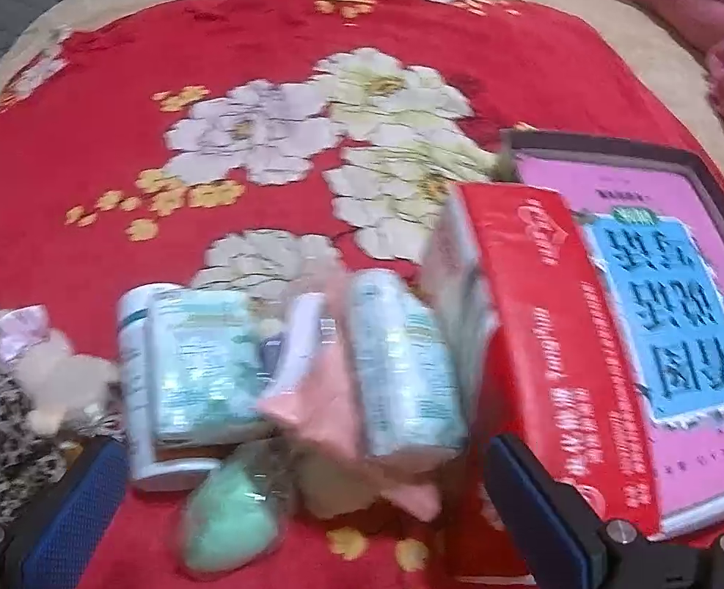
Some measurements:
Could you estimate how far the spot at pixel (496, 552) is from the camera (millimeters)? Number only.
143
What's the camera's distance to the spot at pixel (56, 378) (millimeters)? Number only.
191
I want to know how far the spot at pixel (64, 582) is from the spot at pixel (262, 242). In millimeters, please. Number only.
251
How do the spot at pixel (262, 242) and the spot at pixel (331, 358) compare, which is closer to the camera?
spot at pixel (331, 358)
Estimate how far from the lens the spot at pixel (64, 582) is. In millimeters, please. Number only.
65
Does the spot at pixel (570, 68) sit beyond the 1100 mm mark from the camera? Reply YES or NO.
NO
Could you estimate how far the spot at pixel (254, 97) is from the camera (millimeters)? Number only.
405
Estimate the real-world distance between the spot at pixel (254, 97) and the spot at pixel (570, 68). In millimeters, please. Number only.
378
